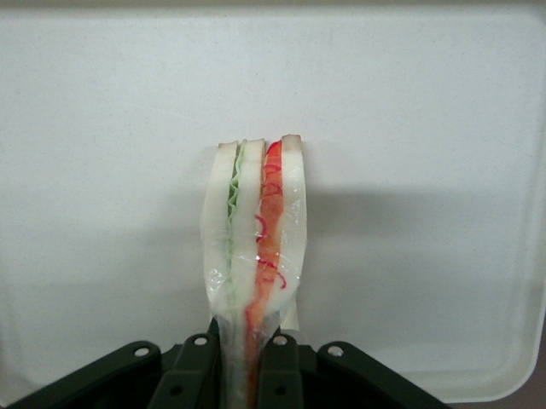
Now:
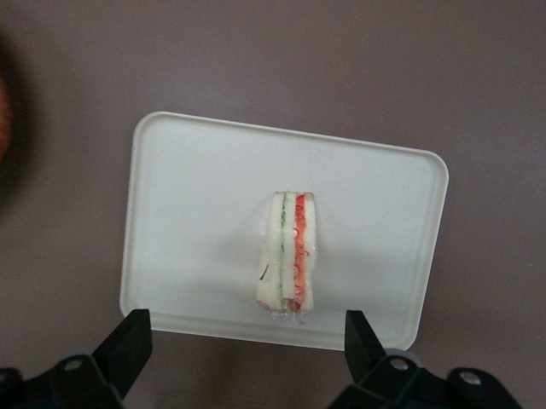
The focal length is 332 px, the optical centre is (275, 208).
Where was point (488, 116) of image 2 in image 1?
out of view
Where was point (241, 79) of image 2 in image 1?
out of view
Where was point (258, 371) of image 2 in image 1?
out of view
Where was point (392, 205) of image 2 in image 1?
[467, 125]
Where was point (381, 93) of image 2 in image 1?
out of view
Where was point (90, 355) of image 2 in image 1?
on the gripper
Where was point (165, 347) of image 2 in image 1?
out of view
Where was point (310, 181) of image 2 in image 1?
[294, 101]
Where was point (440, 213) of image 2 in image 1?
out of view
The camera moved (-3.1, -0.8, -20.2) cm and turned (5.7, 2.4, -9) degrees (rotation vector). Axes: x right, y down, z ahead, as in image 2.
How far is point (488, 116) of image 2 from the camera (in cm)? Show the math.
Match in image 1: out of view, so can't triangulate
Depth ≈ 40.4 cm
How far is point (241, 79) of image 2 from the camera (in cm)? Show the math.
Match in image 1: out of view, so can't triangulate
Depth ≈ 38.8 cm
